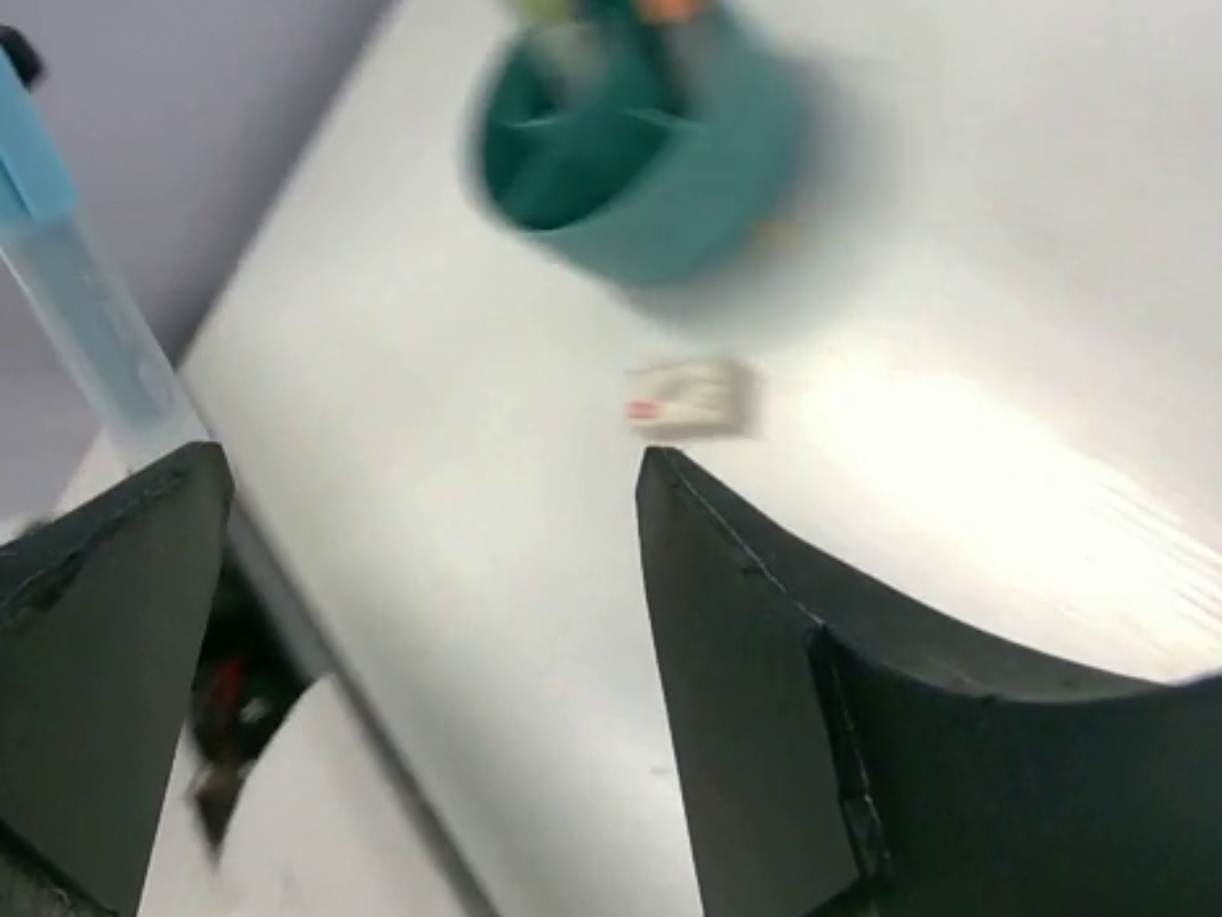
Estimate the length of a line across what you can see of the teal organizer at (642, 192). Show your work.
Physical size ≈ 15.2 cm
Edge pixels: (506, 55), (777, 207)
Apparent size = √((777 - 506)² + (207 - 55)²) = 311 px
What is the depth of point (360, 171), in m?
0.77
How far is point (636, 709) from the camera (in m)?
0.46
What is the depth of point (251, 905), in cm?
58.6
